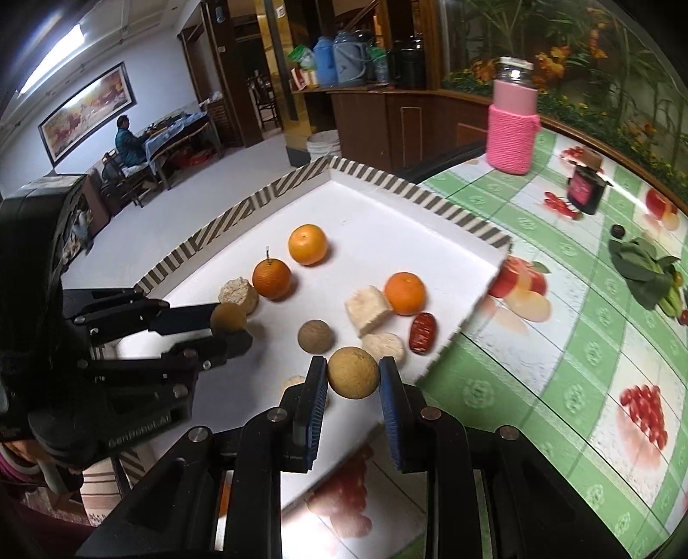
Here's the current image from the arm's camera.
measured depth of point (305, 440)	69 millimetres
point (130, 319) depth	122 millimetres
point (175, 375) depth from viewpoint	102 millimetres
